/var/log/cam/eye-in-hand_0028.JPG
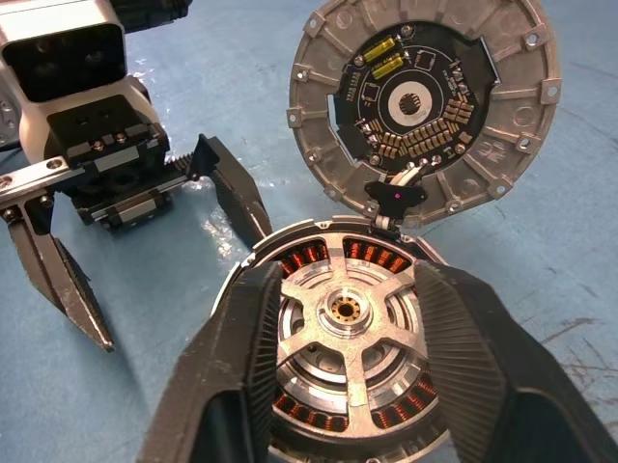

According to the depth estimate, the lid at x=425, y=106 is 0.131 metres from the camera.
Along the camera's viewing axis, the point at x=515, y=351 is 0.066 metres out.
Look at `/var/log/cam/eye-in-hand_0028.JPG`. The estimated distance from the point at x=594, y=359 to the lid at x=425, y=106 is 0.119 metres.
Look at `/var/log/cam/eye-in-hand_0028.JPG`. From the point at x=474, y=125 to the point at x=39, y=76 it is 0.168 metres.
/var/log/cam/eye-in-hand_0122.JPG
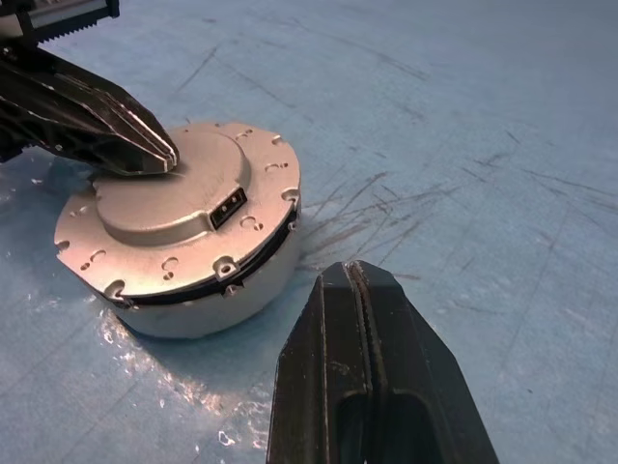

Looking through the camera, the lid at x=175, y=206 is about 0.124 metres away.
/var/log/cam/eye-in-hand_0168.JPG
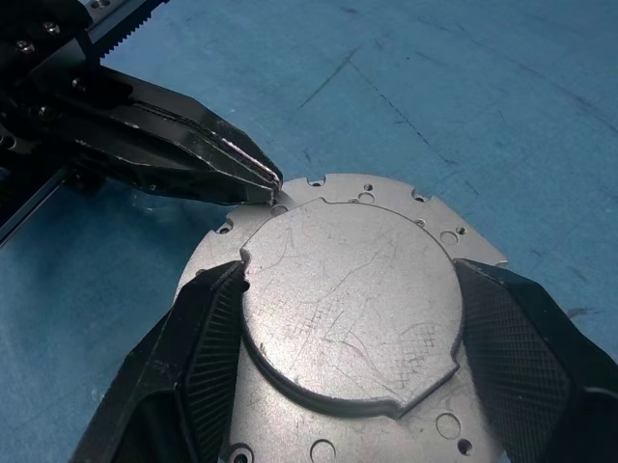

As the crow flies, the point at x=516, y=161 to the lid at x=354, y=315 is 0.128 metres.
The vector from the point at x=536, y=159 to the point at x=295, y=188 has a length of 0.123 metres.
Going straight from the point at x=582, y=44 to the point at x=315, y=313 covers 0.237 metres.
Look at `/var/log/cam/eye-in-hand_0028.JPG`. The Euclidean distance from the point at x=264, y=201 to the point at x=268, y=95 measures 0.111 metres.
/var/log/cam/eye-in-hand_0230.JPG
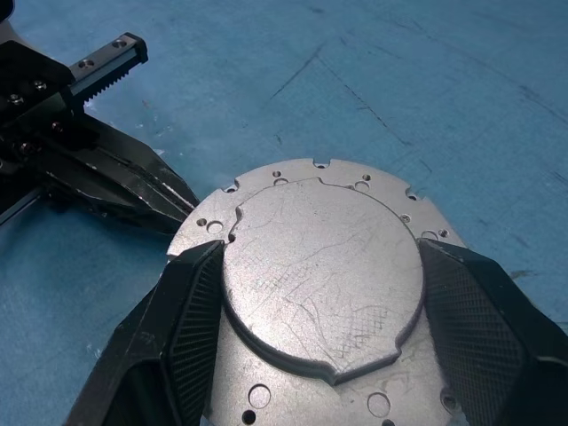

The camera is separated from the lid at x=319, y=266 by 0.095 metres.
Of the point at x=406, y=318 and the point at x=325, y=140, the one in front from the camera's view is the point at x=406, y=318.
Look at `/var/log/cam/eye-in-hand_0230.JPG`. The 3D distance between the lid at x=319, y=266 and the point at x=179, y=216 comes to 0.067 metres.
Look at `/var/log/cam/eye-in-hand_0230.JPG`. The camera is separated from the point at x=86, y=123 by 0.153 metres.
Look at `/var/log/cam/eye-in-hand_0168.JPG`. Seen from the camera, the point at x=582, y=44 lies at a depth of 0.216 metres.
